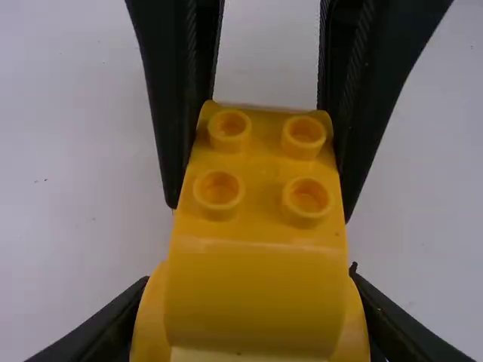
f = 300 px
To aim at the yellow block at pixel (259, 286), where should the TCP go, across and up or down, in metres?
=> 0.002 right, 0.033 up
